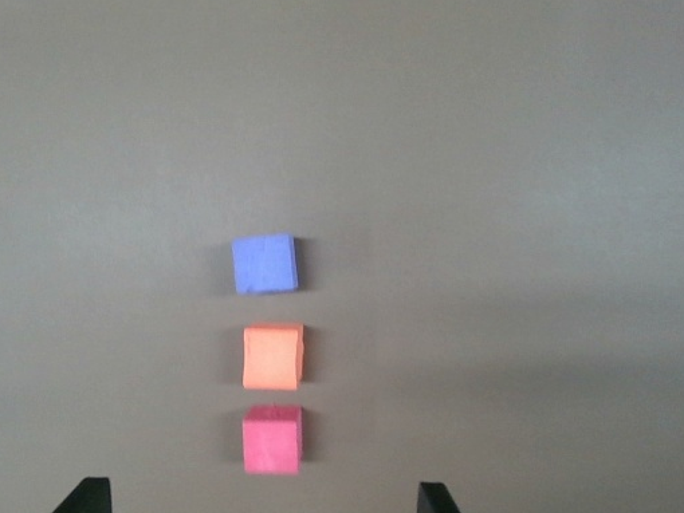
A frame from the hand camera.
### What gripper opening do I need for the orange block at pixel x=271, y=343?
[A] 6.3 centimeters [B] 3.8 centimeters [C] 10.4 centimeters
[A]

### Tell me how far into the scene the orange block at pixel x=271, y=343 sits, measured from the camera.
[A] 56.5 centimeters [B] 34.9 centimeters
[A]

